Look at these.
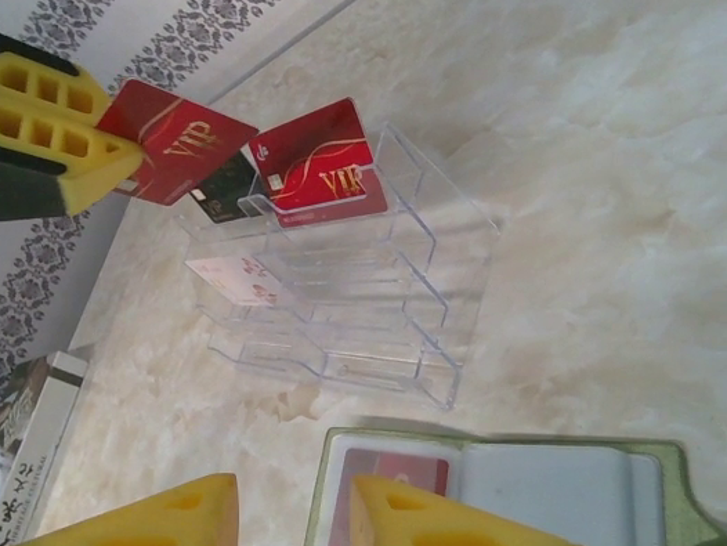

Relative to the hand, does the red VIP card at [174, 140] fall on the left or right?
left
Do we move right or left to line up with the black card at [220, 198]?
left
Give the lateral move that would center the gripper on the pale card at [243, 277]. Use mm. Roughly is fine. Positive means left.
+31
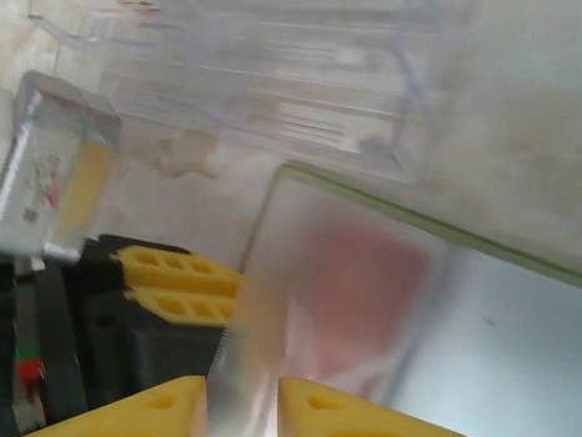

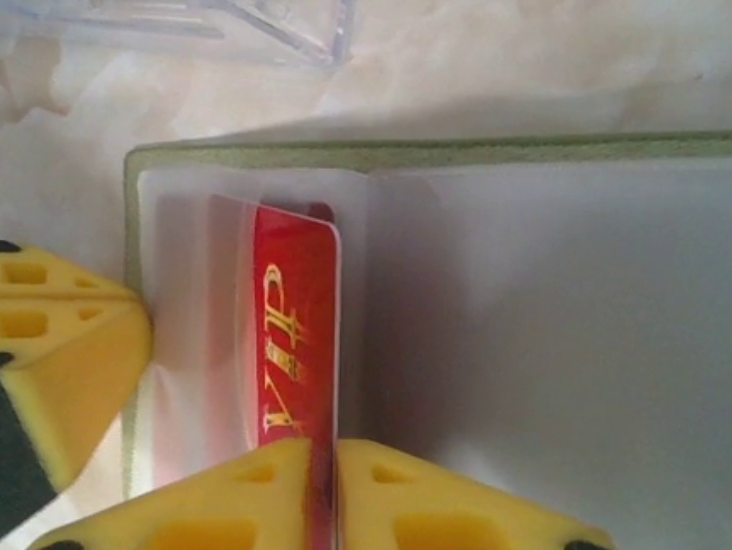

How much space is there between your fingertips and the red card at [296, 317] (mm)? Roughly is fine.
22
